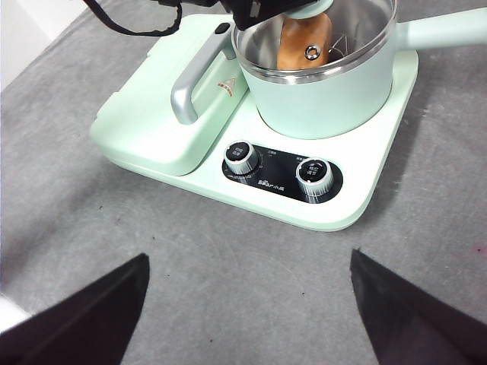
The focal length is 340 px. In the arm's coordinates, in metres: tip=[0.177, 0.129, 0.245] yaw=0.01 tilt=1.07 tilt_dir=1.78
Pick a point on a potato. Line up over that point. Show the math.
Potato: at (303, 39)
Spot straight below the gripper: below the picture
Offset right in the picture ≈ 0.028 m
Offset up in the picture ≈ 0.257 m
Picture right, in the arm's axes = (cos(yaw), sin(yaw)) = (cos(0.01), sin(0.01)) = (1.000, 0.010)
Picture up, in the arm's axes = (-sin(yaw), cos(yaw)) = (-0.010, 1.000)
Move = offset right × picture right + offset up × picture up = 0.028 × (1.000, 0.010) + 0.257 × (-0.010, 1.000) = (0.025, 0.257) m
Target = tip + move = (0.177, 0.129) + (0.025, 0.257) = (0.202, 0.386) m
Length of the move = √(0.025² + 0.257²) = 0.258 m
Lined up before moving (within 0.02 m)? 0.258 ≥ 0.02, so no
